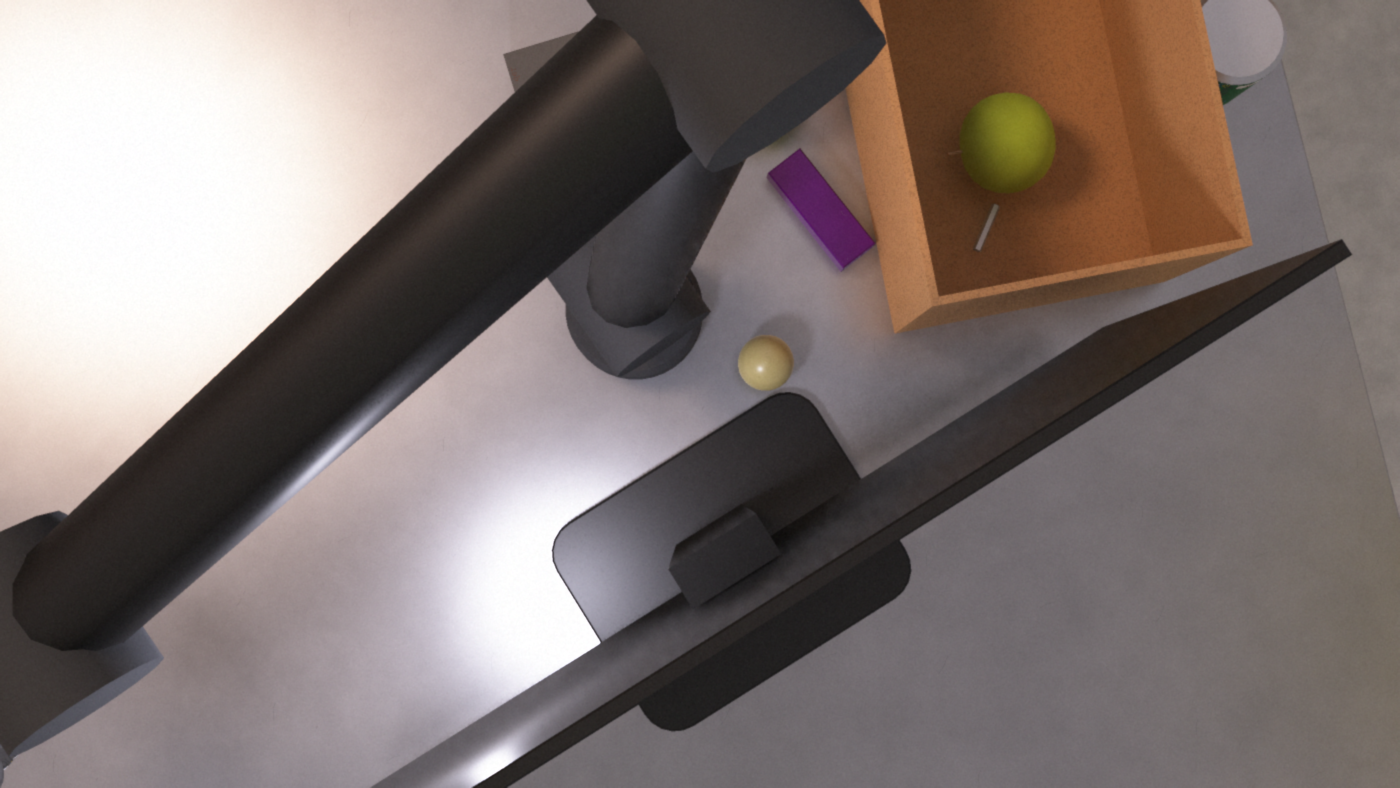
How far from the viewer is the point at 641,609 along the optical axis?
1.04 m

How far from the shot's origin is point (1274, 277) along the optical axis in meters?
0.63

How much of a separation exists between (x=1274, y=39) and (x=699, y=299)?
41.0 centimetres

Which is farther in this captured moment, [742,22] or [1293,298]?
[1293,298]

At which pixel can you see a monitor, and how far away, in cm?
(818, 548), 69.4 cm

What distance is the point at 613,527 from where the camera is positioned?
104.0cm

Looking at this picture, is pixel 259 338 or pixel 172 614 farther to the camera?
pixel 172 614

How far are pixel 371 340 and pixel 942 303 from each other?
0.45 metres

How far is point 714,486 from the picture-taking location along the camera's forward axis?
1.04 meters

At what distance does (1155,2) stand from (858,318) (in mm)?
292

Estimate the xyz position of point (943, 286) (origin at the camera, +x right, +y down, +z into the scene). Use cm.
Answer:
(17.7, -7.8, 105.7)

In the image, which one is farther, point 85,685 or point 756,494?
point 756,494

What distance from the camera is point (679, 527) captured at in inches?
40.94

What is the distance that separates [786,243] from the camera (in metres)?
1.06

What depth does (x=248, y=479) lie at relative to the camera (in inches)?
22.37

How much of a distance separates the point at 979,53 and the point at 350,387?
66.8 centimetres

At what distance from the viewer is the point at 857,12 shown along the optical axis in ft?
1.54

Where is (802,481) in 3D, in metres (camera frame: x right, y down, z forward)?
(0.073, 0.063, 1.042)
